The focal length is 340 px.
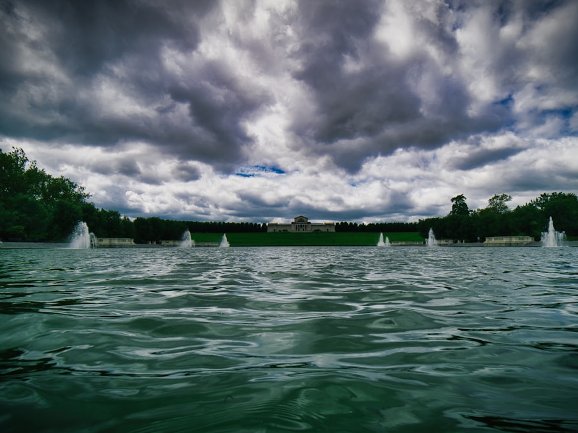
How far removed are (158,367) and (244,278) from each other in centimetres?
780

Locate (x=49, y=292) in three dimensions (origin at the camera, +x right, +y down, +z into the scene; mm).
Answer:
(-5182, 1654, 7412)

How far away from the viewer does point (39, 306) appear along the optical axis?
5.68 metres

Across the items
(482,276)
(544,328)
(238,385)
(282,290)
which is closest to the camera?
(238,385)

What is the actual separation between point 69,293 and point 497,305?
8.46m

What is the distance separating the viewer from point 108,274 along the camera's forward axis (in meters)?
11.7

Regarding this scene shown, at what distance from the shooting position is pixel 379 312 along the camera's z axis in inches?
208

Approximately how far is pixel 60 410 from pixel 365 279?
8740 mm

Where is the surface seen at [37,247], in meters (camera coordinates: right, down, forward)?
(-43.69, 5.38, 59.64)

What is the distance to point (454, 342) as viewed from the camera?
3620 mm

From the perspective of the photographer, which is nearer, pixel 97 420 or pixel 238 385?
pixel 97 420

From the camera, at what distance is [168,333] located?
13.9 ft

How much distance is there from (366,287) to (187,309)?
4.36 m

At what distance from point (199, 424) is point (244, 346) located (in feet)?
5.63

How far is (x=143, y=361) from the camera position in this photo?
3196 mm

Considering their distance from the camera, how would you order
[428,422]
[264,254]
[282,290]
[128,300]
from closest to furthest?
[428,422]
[128,300]
[282,290]
[264,254]

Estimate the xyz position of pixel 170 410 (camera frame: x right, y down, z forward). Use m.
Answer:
(-0.76, 1.24, 2.16)

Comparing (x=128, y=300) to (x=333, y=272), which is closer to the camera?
(x=128, y=300)

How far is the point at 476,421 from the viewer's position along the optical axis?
6.46 feet

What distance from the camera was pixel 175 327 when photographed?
4479 mm

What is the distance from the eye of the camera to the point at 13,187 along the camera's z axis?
73249 mm

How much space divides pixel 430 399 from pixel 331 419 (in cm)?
77

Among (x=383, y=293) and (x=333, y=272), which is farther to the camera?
(x=333, y=272)
